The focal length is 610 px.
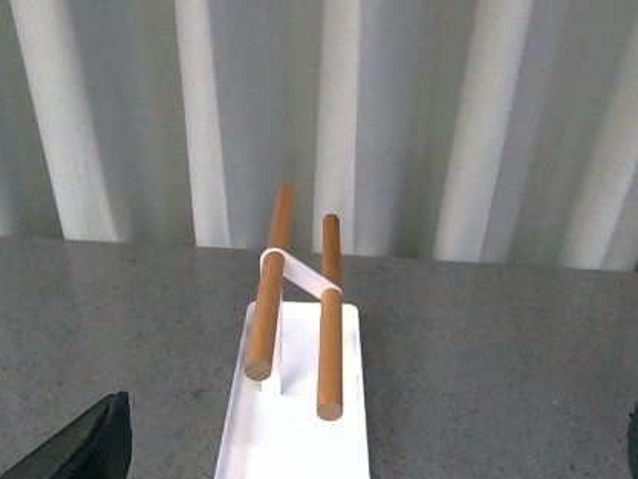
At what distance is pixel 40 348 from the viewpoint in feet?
1.783

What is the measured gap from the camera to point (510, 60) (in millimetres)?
594

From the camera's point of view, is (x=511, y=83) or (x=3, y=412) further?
(x=511, y=83)

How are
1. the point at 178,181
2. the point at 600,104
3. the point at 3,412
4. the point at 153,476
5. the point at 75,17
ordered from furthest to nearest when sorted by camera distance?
1. the point at 178,181
2. the point at 600,104
3. the point at 75,17
4. the point at 3,412
5. the point at 153,476

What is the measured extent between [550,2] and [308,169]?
288 mm

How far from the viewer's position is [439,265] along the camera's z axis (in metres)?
0.717

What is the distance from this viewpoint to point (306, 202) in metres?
0.712

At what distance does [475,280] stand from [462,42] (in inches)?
9.95

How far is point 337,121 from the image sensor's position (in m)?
0.640

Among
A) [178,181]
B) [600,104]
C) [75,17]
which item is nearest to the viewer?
[75,17]

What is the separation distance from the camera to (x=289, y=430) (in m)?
0.459

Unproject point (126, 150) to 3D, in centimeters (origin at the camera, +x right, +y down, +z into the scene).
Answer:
(-21.4, -9.8, 68.8)

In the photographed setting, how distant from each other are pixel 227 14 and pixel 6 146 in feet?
1.037

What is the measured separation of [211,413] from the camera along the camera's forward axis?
0.476 metres

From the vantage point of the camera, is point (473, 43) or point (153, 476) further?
point (473, 43)

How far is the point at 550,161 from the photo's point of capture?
2.235 feet

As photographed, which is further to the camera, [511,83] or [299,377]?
[511,83]

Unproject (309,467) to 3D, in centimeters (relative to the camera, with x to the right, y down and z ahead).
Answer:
(-0.7, 16.4, 42.7)

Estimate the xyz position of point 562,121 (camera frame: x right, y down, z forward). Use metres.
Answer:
(0.258, -0.124, 0.658)

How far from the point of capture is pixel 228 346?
0.556 meters

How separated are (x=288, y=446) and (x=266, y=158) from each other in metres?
0.343

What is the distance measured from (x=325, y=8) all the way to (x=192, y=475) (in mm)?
432

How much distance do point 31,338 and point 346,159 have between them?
356 millimetres
